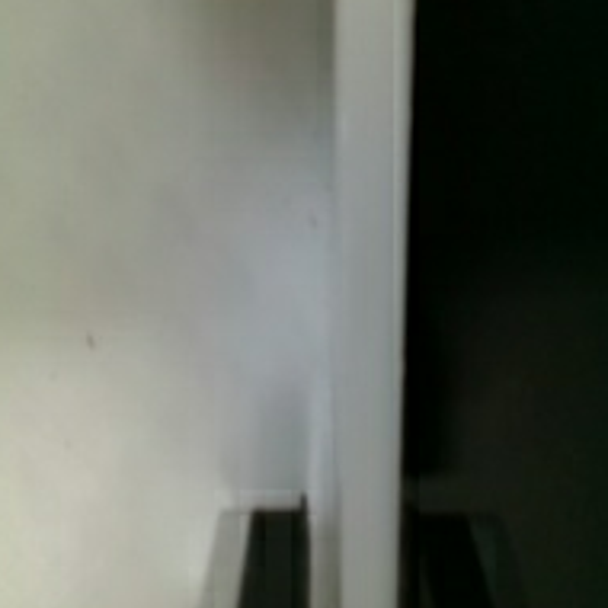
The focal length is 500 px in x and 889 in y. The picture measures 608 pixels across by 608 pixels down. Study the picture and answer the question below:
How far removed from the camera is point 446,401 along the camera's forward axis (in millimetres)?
80

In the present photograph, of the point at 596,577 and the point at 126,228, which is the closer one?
the point at 126,228

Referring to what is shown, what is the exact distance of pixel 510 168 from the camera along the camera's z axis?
80mm

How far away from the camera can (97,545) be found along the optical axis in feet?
0.277

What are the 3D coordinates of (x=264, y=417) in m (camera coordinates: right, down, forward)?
(-0.006, 0.010, 0.079)

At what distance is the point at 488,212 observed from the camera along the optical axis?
0.077 metres

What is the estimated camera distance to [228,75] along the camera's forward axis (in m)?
0.075

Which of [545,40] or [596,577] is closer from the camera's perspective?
[545,40]

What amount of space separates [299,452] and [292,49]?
0.035m

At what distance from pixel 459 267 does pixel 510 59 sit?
0.065 ft

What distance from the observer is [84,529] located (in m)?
0.084

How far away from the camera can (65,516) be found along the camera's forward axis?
8.4 cm

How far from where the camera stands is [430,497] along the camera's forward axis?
0.275 ft

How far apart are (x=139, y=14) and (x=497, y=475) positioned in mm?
71

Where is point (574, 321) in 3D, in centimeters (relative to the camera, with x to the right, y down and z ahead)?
(4.7, 0.2, 8.6)

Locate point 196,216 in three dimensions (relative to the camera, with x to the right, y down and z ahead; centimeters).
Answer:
(-1.5, -0.7, 7.2)

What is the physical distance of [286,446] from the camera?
0.080 meters

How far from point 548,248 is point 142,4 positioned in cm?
6.7
